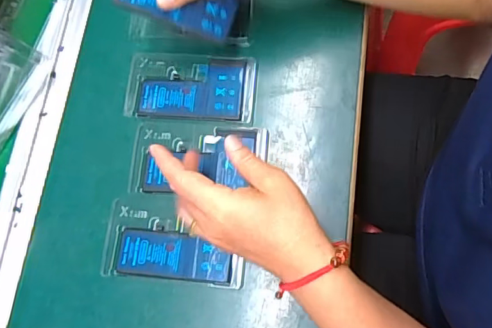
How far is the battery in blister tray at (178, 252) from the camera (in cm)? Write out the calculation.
Opposite edges: (105, 247), (242, 262)
True size ≈ 12.6 cm
Size in pixels = sqrt((242 - 105)^2 + (262 - 247)^2) = 138 px
Focal length ≈ 450 px
Depth = focal length * true size / size in pixels = 450 * 12.6 / 138 = 41.1 cm
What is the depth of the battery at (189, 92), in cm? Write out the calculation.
Opposite edges: (127, 86), (254, 92)
True size ≈ 12.8 cm
Size in pixels = sqrt((254 - 127)^2 + (92 - 86)^2) = 127 px
Depth = focal length * true size / size in pixels = 450 * 12.8 / 127 = 45.4 cm
